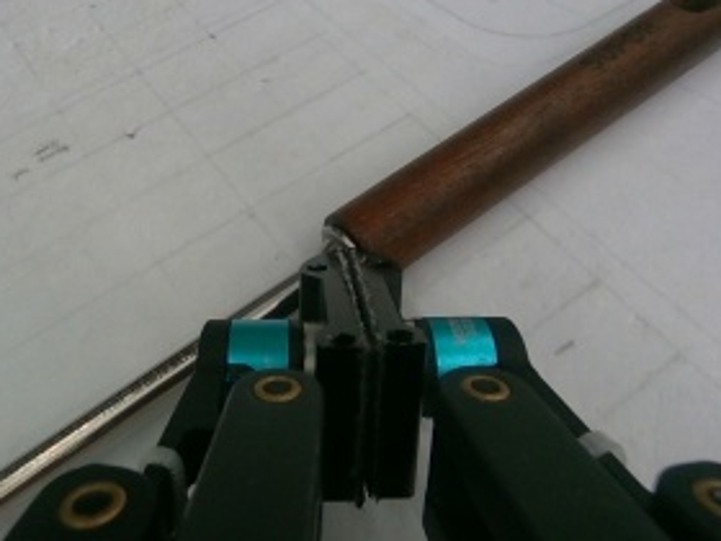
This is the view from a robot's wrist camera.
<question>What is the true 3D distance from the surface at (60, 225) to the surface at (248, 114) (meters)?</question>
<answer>0.053 meters</answer>
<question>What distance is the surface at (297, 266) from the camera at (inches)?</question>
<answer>4.7 inches</answer>
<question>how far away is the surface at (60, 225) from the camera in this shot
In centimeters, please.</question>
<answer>12.2 centimeters</answer>
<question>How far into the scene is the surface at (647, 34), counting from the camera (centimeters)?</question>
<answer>13.7 centimeters</answer>
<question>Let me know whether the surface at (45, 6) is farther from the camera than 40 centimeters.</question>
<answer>no</answer>
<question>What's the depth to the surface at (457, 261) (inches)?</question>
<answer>4.7 inches</answer>
